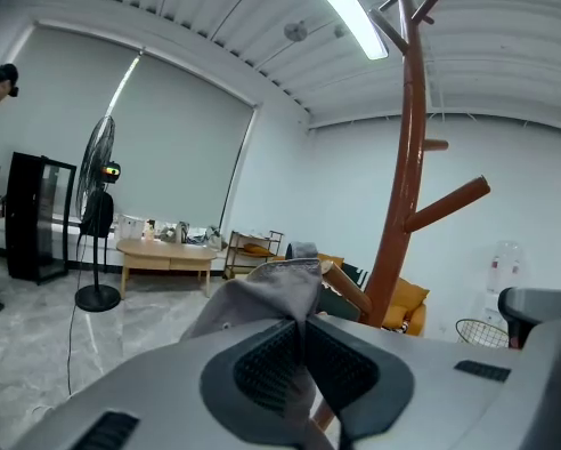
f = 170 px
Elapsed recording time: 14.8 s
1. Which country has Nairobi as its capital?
Kenya
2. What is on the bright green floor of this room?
The floor isn't bright green; it is grey, and a black standing fan is among the things on it.
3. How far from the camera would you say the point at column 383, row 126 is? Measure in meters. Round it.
I'd estimate 1.9 meters.
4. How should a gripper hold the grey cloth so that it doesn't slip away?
Pinch a thick fold of the cloth firmly between the jaws and lift it slowly.
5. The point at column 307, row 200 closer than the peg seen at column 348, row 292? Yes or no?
No
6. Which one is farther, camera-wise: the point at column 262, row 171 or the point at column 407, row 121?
The point at column 262, row 171 lies farther out.
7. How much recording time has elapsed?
14.8 s
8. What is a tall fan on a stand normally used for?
Moving air to cool people
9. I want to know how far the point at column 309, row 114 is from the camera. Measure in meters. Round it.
About 2.7 meters from the camera.
